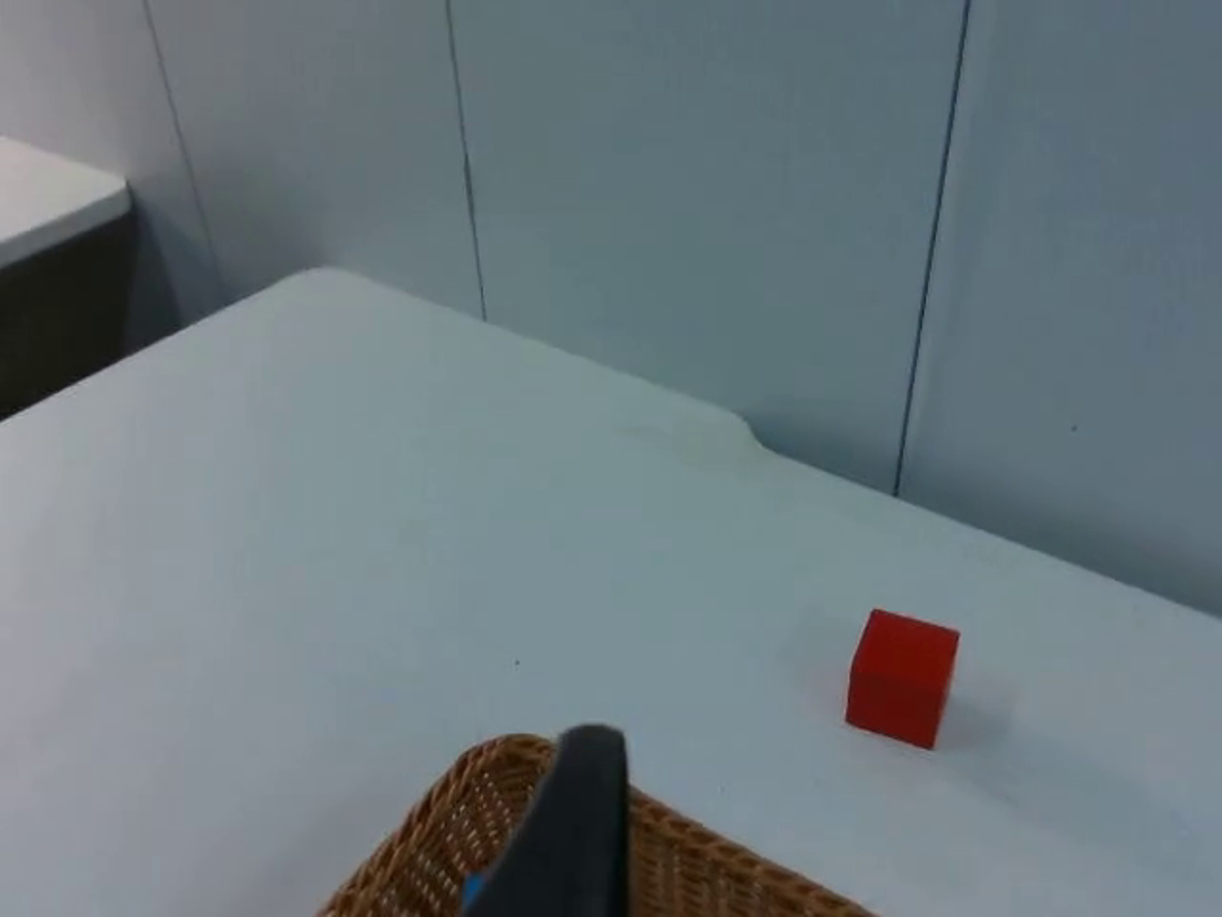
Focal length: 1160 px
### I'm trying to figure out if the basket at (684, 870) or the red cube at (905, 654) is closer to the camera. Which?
the basket

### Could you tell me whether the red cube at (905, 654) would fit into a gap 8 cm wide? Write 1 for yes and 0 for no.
1

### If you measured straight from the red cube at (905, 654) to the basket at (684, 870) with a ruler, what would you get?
7.3 in

